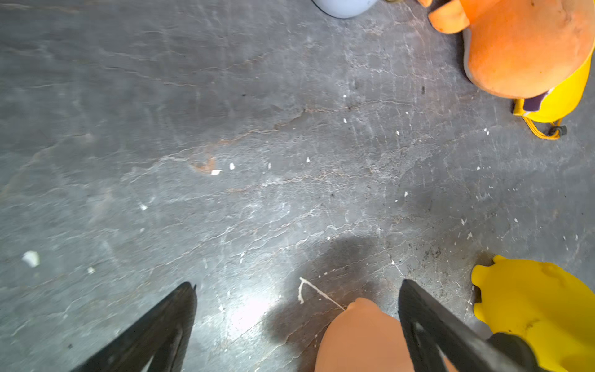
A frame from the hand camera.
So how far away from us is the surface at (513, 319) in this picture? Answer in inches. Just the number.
9.7
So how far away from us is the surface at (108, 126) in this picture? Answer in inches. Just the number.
6.0
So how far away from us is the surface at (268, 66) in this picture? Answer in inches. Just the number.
7.5
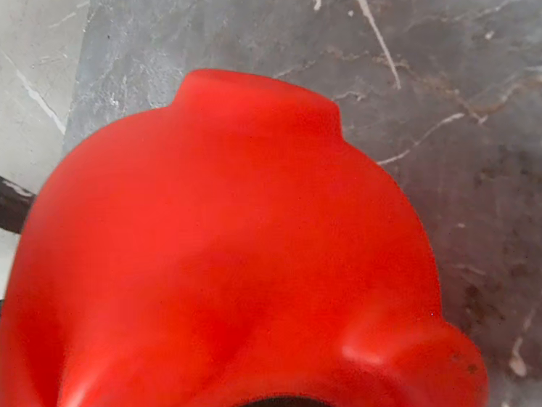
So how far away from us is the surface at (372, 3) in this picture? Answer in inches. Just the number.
6.5
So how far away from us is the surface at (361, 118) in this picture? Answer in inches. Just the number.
6.5
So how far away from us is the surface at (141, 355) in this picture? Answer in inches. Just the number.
2.8
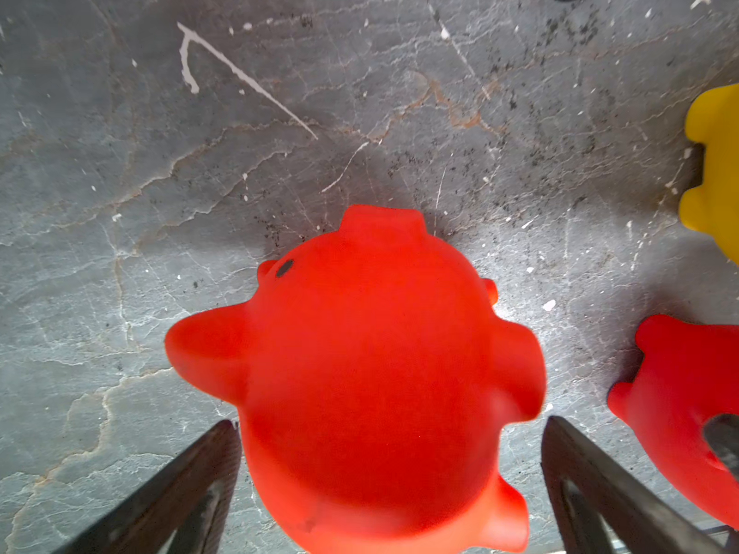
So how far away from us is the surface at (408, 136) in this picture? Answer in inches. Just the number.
6.0
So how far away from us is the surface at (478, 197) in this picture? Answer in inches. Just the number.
6.4
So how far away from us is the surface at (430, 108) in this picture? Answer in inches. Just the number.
5.9
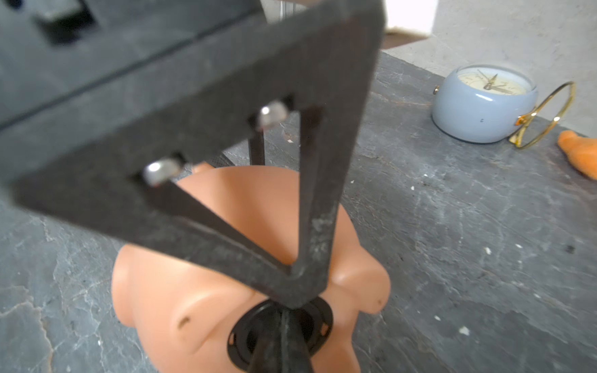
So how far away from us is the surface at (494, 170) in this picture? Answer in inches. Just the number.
9.8
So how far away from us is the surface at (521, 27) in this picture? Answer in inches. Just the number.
11.8
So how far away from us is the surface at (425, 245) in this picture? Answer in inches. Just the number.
7.7
